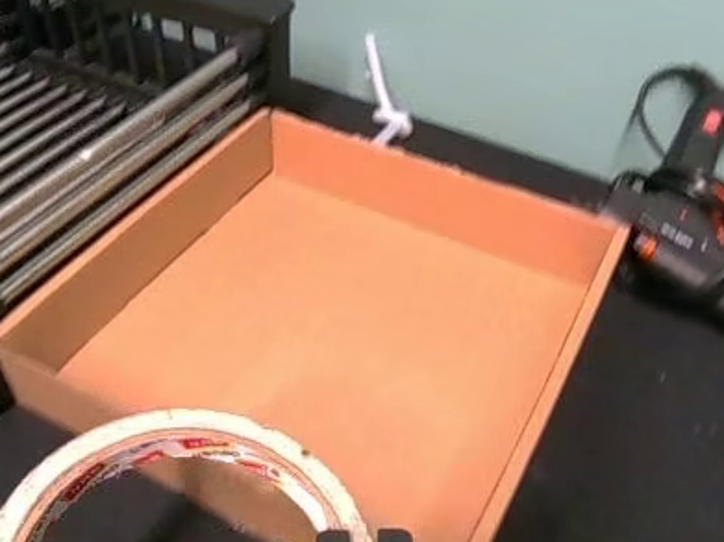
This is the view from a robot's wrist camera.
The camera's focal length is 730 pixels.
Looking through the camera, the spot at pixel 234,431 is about nineteen centimetres away.
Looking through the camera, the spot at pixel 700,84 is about thirty-eight centimetres away.
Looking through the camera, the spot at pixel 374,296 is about thirty-five centimetres away.
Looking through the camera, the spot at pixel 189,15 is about forty centimetres away.
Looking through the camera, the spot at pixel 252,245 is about thirty-eight centimetres away.
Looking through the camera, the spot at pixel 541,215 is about thirty-five centimetres away.
